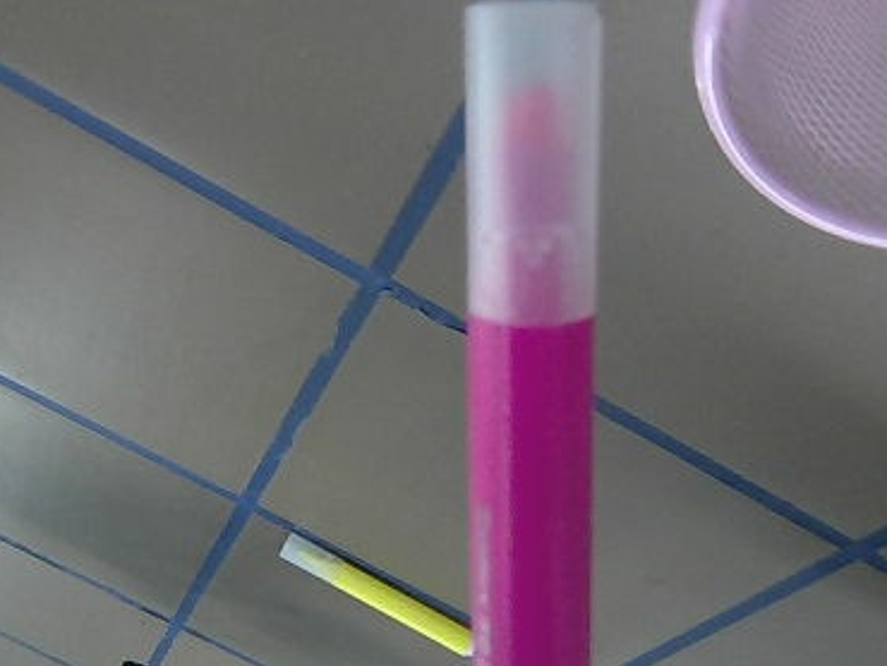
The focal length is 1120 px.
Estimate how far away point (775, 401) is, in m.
0.425
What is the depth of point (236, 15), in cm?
36.8
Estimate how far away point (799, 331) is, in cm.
39.4
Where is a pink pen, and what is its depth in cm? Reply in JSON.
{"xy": [533, 49], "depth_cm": 11.7}
